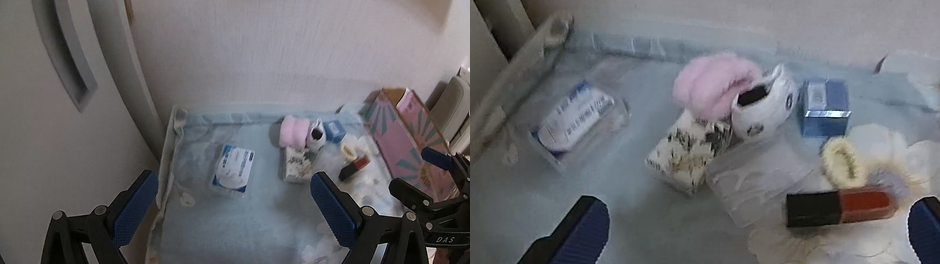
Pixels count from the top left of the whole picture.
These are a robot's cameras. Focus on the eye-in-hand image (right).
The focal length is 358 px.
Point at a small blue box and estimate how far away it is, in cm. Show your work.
Pixel: (824, 105)
Edges: (824, 80), (824, 139)
Size in the image = 139 - 80 = 59 px
Real size ~ 4.8 cm
Distance from the camera = focal length * real size / size in the image = 358 * 4.8 / 59 = 29.1 cm
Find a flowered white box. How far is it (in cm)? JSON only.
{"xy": [688, 157], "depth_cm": 26.8}
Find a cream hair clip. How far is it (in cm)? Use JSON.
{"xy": [841, 160], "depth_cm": 27.6}
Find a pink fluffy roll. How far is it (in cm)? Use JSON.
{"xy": [713, 86], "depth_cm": 27.3}
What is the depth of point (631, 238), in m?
0.245
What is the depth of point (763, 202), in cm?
26.0
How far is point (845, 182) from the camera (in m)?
0.263
